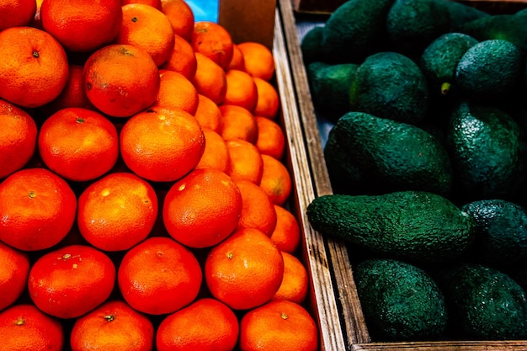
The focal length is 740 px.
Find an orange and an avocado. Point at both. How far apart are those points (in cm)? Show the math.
Orange: pixel (71, 280), depth ~ 52.6 cm
Avocado: pixel (396, 224), depth ~ 63.7 cm
Offset across the image ~ 25.4 cm
Depth offset = 63.7 - 52.6 = 11.1 cm
Straight-line distance = sqrt(offset across the image**2 + depth offset**2) = sqrt(25.4**2 + 11.1**2) = 27.7 cm
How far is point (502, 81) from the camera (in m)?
0.696
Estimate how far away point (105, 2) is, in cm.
55.5
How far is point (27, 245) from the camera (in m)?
0.529
